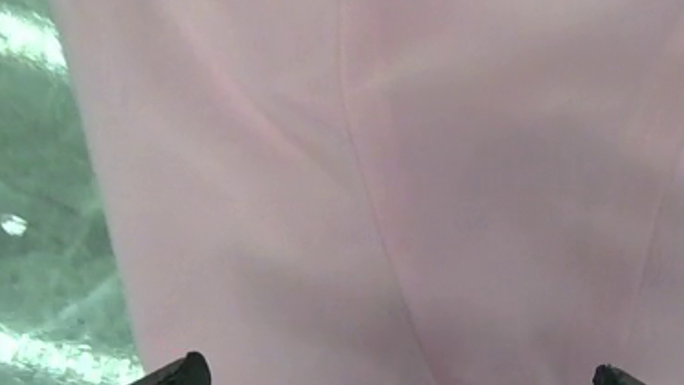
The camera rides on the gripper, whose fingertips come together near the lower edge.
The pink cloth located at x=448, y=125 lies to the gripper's right.
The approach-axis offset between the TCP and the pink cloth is 11cm.
